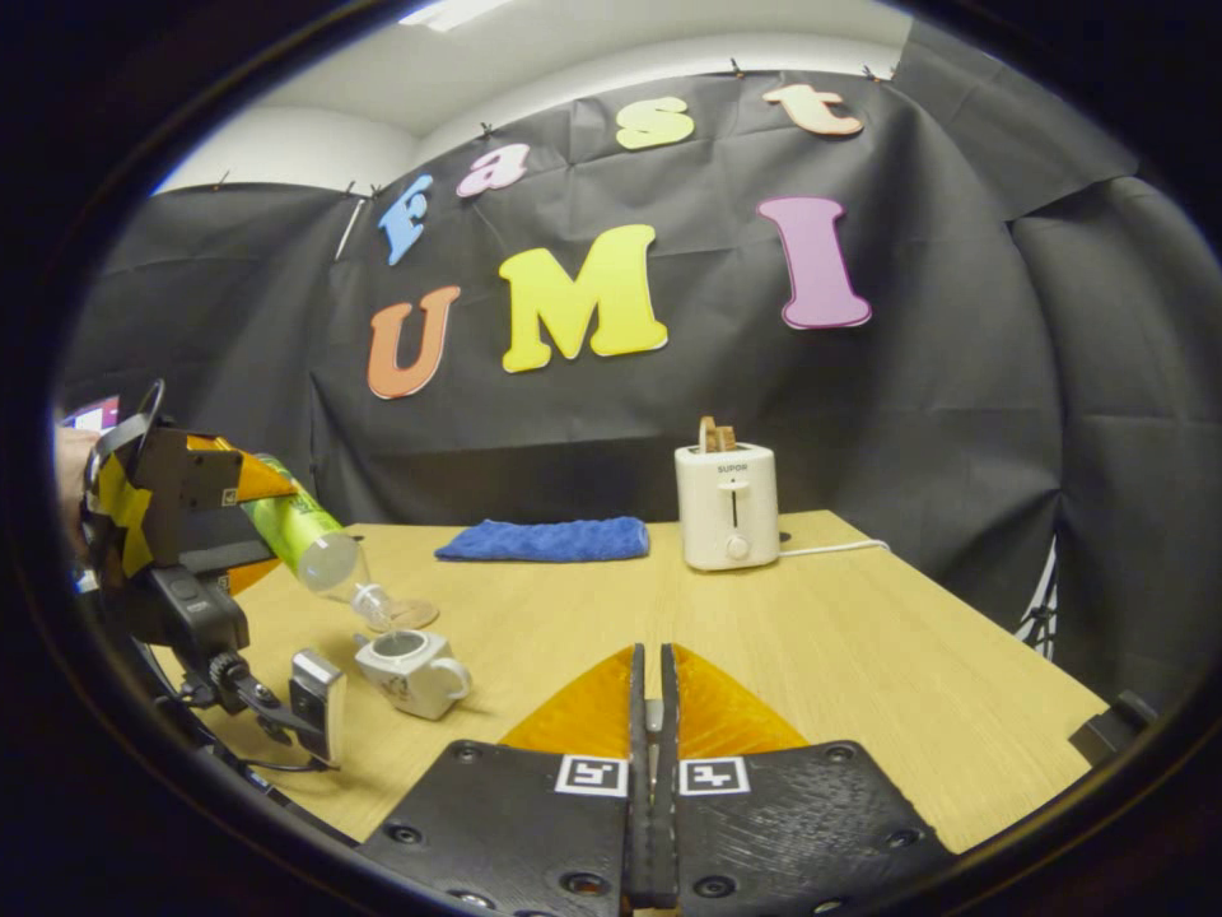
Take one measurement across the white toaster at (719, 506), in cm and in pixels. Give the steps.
True span ≈ 12.3 cm
Edges: (678, 510), (776, 502)
Span in the image = sqrt((776 - 678)^2 + (510 - 502)^2) = 98 px
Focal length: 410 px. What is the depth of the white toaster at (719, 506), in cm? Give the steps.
Depth = focal length * true span / span in the image = 410 * 12.3 / 98 = 51.5 cm
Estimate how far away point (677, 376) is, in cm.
71.4
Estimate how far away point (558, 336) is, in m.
0.78
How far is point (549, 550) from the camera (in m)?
0.60
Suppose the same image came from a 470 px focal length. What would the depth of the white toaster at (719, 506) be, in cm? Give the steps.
Depth = focal length * true span / span in the image = 470 * 12.3 / 98 = 59.0 cm
